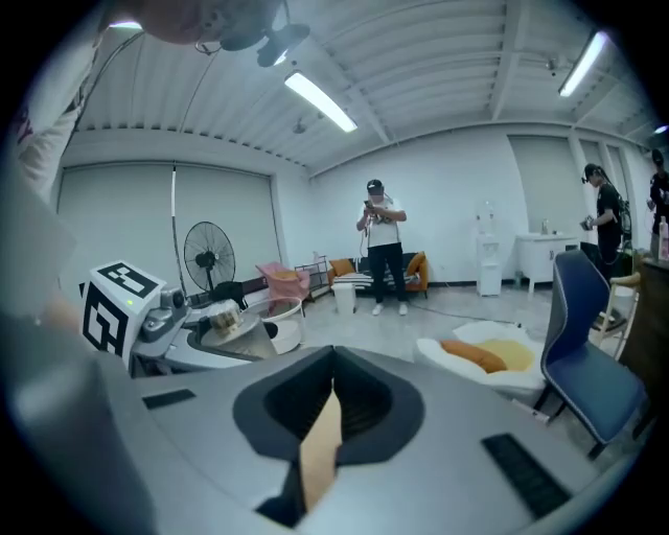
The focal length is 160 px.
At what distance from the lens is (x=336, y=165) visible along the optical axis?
2934 millimetres

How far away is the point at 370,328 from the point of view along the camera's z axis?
5.472 feet

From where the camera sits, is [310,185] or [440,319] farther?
[310,185]

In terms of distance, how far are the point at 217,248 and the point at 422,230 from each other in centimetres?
304.4

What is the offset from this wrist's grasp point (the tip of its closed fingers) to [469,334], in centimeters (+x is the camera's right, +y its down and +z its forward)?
(91.6, 40.5, 72.6)

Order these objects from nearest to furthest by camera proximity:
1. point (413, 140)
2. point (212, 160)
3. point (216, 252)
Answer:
point (216, 252)
point (212, 160)
point (413, 140)

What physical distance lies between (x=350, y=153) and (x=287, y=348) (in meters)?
3.440

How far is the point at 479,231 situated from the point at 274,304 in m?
2.871

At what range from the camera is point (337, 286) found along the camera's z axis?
2.137 m

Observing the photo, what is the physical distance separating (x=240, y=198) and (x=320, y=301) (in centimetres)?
232.6

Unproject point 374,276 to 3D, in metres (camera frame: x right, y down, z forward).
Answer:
(0.489, 0.110, 1.963)

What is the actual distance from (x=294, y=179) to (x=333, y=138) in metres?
1.170

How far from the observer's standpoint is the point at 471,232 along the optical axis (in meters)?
2.077

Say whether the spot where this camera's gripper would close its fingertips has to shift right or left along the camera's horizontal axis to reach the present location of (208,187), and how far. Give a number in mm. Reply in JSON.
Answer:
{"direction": "left", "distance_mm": 1980}

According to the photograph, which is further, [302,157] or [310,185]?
[310,185]

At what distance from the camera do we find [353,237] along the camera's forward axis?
3.225 m

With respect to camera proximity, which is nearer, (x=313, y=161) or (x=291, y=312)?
(x=291, y=312)

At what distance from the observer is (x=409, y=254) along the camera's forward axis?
2670mm

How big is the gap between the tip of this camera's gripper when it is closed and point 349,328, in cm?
177.2

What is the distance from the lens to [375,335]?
1510 mm

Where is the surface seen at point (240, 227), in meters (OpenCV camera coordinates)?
(-1.613, -0.687, 2.387)

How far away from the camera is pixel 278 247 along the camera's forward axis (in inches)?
118.27

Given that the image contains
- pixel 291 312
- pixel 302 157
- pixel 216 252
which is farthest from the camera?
pixel 302 157

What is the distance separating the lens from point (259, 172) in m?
2.558

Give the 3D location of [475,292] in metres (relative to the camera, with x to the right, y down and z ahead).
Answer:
(2.136, 0.374, 1.947)

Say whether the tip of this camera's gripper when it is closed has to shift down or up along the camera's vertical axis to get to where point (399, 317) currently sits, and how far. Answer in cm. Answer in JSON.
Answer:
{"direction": "down", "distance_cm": 54.9}

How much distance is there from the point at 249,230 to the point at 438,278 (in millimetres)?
3433
